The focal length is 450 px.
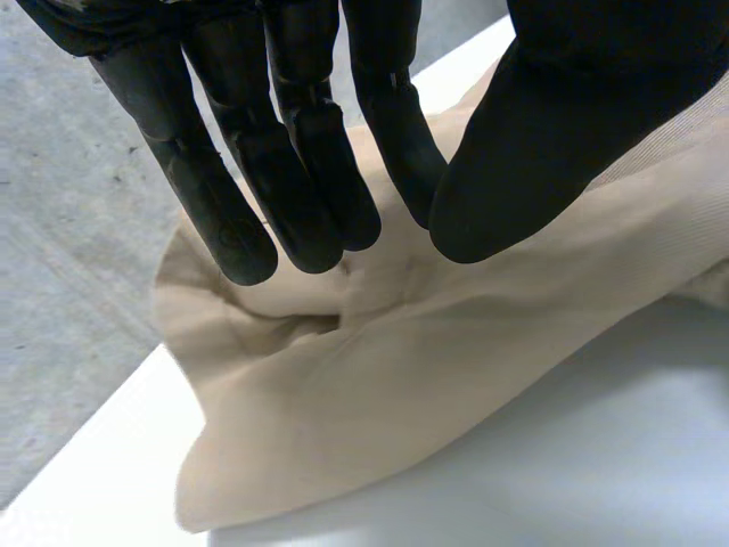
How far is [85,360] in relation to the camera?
42.6 centimetres

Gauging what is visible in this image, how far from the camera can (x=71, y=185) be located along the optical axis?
443 millimetres

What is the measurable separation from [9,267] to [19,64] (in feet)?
0.66

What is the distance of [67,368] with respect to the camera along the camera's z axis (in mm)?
415

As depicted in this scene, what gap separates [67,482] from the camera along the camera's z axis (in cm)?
32.1

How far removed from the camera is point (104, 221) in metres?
0.46

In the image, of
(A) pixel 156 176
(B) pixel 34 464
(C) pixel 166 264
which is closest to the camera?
(C) pixel 166 264

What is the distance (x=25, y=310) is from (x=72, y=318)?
3.7 cm

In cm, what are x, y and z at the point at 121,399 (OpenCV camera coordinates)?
(-22.2, 11.1, 40.3)

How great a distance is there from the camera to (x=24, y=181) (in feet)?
1.37

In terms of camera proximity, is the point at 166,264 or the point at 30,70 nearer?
the point at 166,264

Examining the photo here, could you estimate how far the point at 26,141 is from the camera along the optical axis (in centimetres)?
42.5

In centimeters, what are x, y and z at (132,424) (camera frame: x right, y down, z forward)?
(-17.7, 11.2, 33.8)

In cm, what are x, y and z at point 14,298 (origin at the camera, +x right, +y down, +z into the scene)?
(-31.5, 1.9, 39.7)

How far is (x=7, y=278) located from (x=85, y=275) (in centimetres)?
6.1

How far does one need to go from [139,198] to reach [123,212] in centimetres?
2.4

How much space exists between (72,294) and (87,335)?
0.04 meters

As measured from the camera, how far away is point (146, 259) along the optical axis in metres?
0.48

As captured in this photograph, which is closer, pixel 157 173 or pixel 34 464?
pixel 34 464

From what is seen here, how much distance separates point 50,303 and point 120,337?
0.225ft

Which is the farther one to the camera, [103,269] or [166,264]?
[103,269]

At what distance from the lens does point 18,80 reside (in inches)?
16.89

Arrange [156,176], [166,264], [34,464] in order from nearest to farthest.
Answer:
[166,264]
[34,464]
[156,176]
